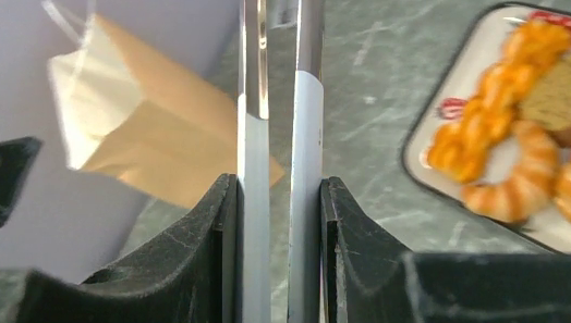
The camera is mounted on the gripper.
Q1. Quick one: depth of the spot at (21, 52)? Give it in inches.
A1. 25.0 inches or so.

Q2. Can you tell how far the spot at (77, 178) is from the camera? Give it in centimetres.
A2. About 75.4 centimetres.

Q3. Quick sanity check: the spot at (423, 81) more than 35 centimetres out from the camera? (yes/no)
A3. Yes.

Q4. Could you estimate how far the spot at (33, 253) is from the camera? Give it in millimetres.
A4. About 739 millimetres from the camera.

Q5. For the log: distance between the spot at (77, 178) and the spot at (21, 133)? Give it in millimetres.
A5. Close to 117 millimetres.

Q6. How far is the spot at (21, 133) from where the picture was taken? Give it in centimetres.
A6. It's about 66.8 centimetres away.

